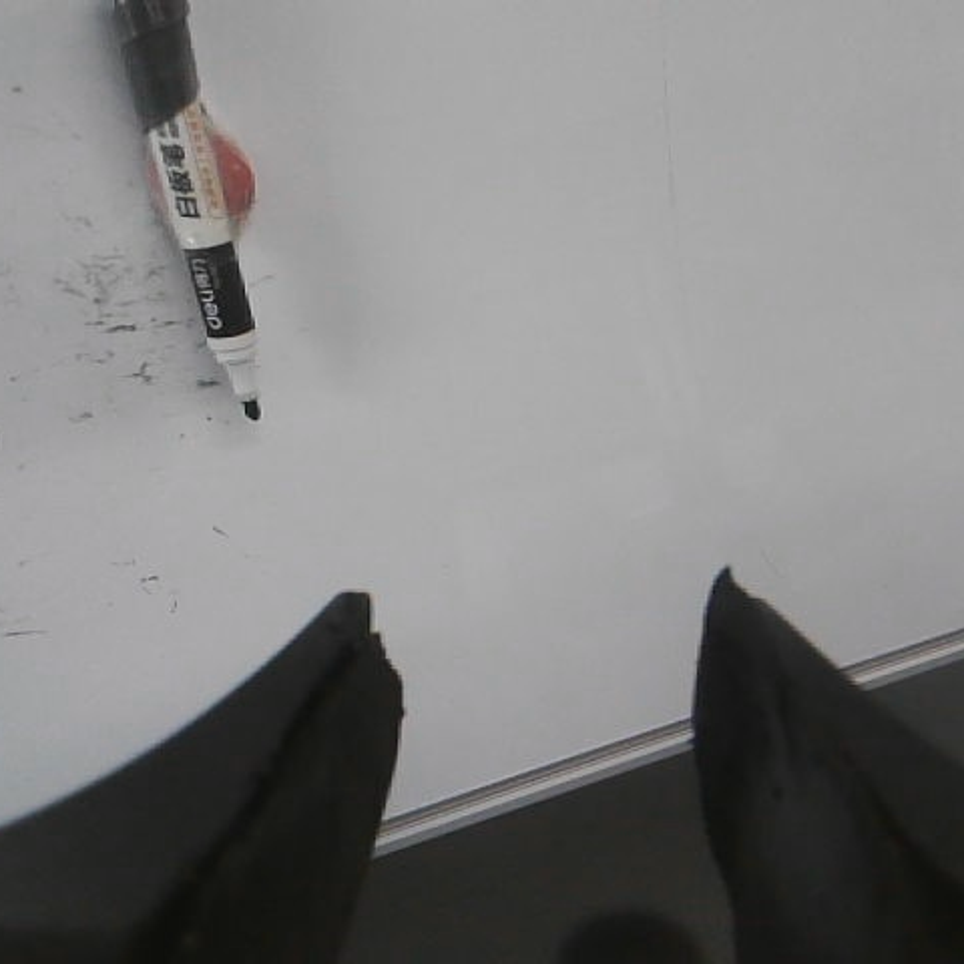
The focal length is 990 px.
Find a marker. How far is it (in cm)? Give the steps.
Pixel: (181, 139)
Edges: (166, 214), (226, 200)
Apparent size = √((226 - 166)² + (214 - 200)²) = 62 px
Physical size ≈ 1.7 cm
Distance from the camera = focal length · physical size / apparent size = 990 · 1.7 / 62 = 27.1 cm
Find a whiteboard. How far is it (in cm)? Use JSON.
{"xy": [641, 296], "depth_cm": 35.6}
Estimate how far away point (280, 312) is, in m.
0.329
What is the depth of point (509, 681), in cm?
40.6
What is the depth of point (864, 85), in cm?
34.1
